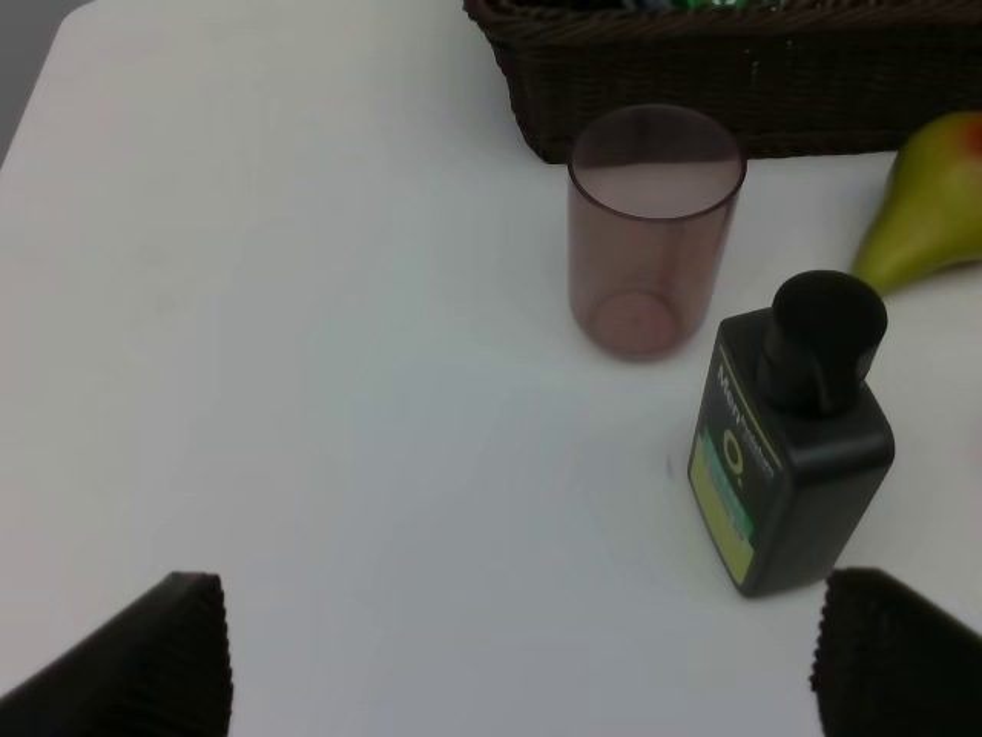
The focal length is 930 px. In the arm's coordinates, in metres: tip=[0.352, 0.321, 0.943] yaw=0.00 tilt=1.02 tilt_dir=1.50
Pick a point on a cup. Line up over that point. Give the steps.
Cup: pixel (655, 231)
Spot straight below the gripper: below the image
Error right in the image ~ 0.069 m
Error up in the image ~ 0.188 m
Image right, in the arm's axes = (cos(yaw), sin(yaw)) = (cos(0.00), sin(0.00)) = (1.000, 0.000)
Image up, in the arm's axes = (-sin(yaw), cos(yaw)) = (0.000, 1.000)
Move = error right * image right + error up * image up = 0.069 * (1.000, 0.000) + 0.188 * (0.000, 1.000) = (0.069, 0.188) m
Goal = tip + move = (0.352, 0.321) + (0.069, 0.188) = (0.421, 0.509) m
Distance to move = sqrt(0.069**2 + 0.188**2) = 0.200 m
Lined up already (within 0.02 m)? 0.200 >= 0.02, so no
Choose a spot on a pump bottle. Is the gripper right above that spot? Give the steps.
Pump bottle: pixel (790, 446)
Spot straight below the gripper: below the image
Error right in the image ~ 0.093 m
Error up in the image ~ 0.089 m
Image right, in the arm's axes = (cos(yaw), sin(yaw)) = (cos(0.00), sin(0.00)) = (1.000, 0.000)
Image up, in the arm's axes = (-sin(yaw), cos(yaw)) = (0.000, 1.000)
Move = error right * image right + error up * image up = 0.093 * (1.000, 0.000) + 0.089 * (0.000, 1.000) = (0.093, 0.089) m
Goal = tip + move = (0.352, 0.321) + (0.093, 0.089) = (0.445, 0.410) m
Distance to move = sqrt(0.093**2 + 0.089**2) = 0.129 m
Lined up (within 0.02 m)? 0.129 >= 0.02, so no
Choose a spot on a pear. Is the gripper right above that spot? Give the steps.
Pear: pixel (929, 201)
Spot straight below the gripper: below the image
Error right in the image ~ 0.199 m
Error up in the image ~ 0.240 m
Image right, in the arm's axes = (cos(yaw), sin(yaw)) = (cos(0.00), sin(0.00)) = (1.000, 0.000)
Image up, in the arm's axes = (-sin(yaw), cos(yaw)) = (0.000, 1.000)
Move = error right * image right + error up * image up = 0.199 * (1.000, 0.000) + 0.240 * (0.000, 1.000) = (0.199, 0.240) m
Goal = tip + move = (0.352, 0.321) + (0.199, 0.240) = (0.551, 0.561) m
Distance to move = sqrt(0.199**2 + 0.240**2) = 0.312 m
Lined up (within 0.02 m)? 0.312 >= 0.02, so no
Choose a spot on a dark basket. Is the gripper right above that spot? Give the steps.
Dark basket: pixel (737, 79)
Spot straight below the gripper: below the image
Error right in the image ~ 0.125 m
Error up in the image ~ 0.307 m
Image right, in the arm's axes = (cos(yaw), sin(yaw)) = (cos(0.00), sin(0.00)) = (1.000, 0.000)
Image up, in the arm's axes = (-sin(yaw), cos(yaw)) = (0.000, 1.000)
Move = error right * image right + error up * image up = 0.125 * (1.000, 0.000) + 0.307 * (0.000, 1.000) = (0.125, 0.307) m
Goal = tip + move = (0.352, 0.321) + (0.125, 0.307) = (0.477, 0.628) m
Distance to move = sqrt(0.125**2 + 0.307**2) = 0.331 m
Lined up (within 0.02 m)? 0.331 >= 0.02, so no
